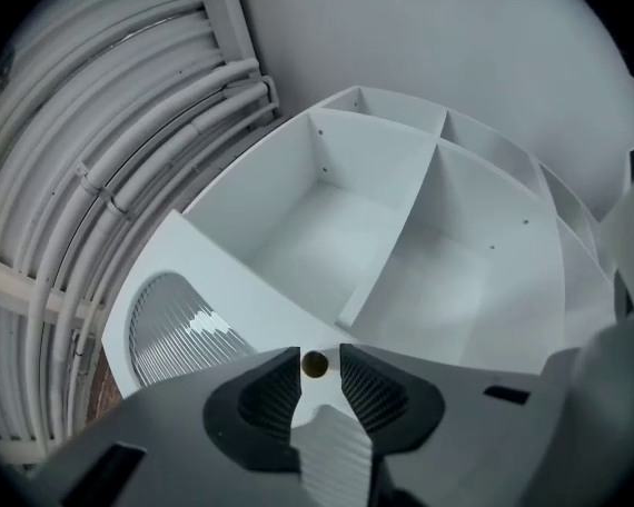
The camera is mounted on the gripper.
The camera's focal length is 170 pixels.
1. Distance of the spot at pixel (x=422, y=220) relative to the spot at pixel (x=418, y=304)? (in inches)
My estimate is 9.8 inches.
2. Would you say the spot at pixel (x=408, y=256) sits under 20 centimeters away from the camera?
No.
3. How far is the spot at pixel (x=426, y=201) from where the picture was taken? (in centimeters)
39.4 centimeters.
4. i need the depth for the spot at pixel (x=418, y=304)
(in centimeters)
Around 36.4 centimeters.
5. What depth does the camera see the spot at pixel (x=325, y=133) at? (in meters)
About 0.406 meters.
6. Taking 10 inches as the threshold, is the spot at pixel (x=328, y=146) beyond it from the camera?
Yes.
